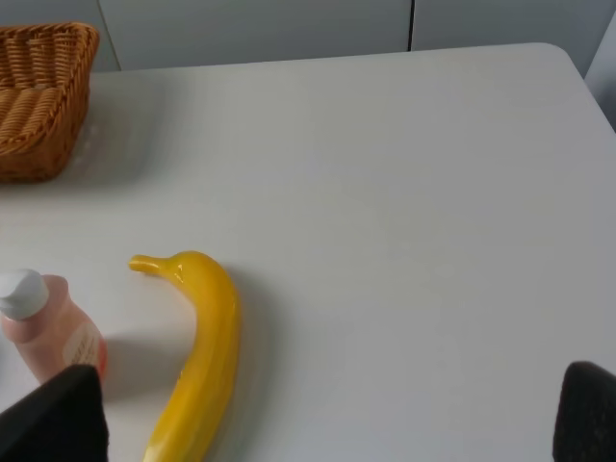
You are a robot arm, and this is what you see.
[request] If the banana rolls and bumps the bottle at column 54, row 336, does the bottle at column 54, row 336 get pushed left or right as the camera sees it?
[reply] Left.
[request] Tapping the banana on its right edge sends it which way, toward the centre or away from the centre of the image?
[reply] Away from the centre.
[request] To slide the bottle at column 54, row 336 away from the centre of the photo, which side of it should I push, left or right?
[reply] Right.
